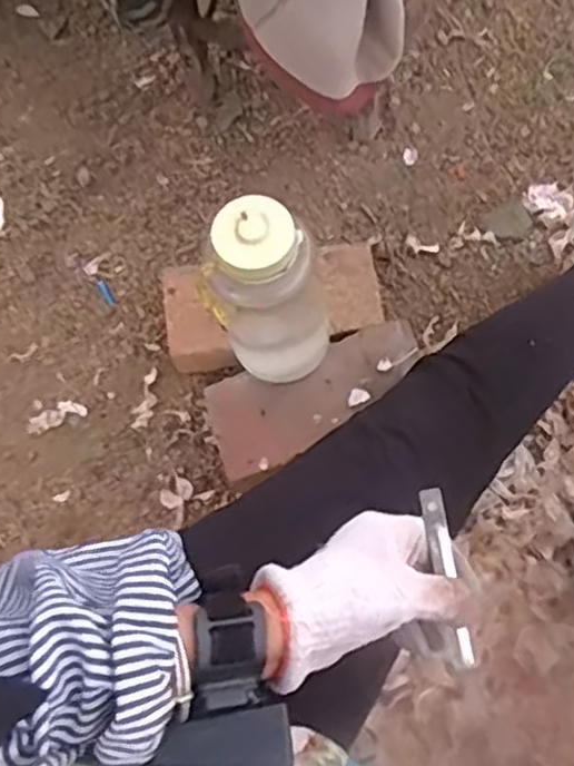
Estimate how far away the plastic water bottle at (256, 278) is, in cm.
70.8
